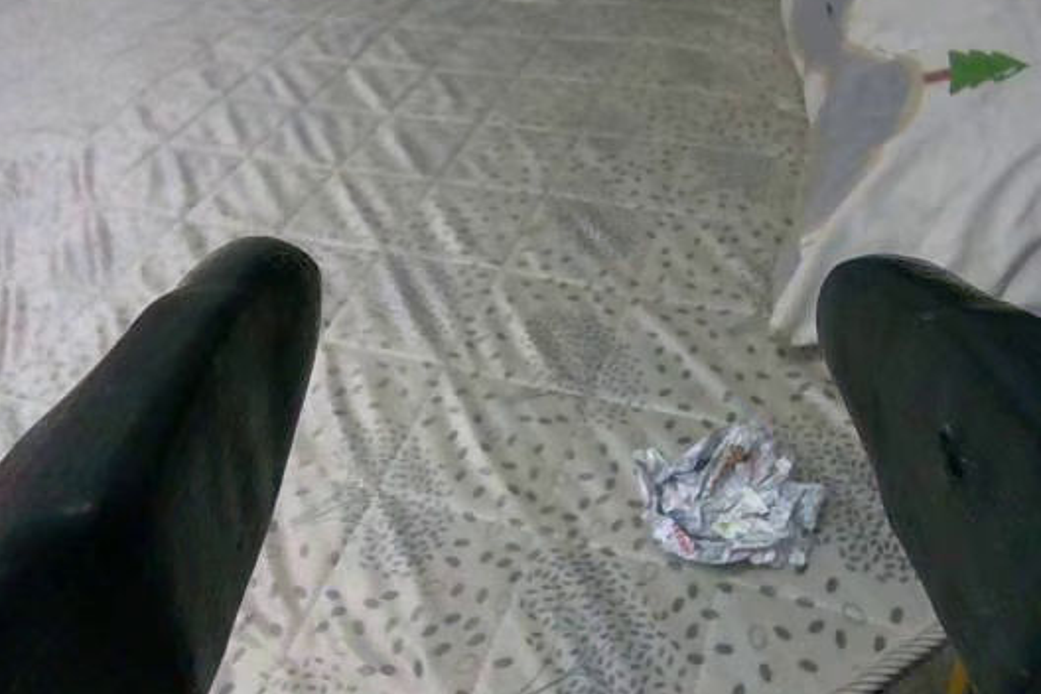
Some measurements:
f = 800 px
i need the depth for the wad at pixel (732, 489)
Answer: 41.5 centimeters
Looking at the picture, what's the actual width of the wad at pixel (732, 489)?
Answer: 9.4 centimeters
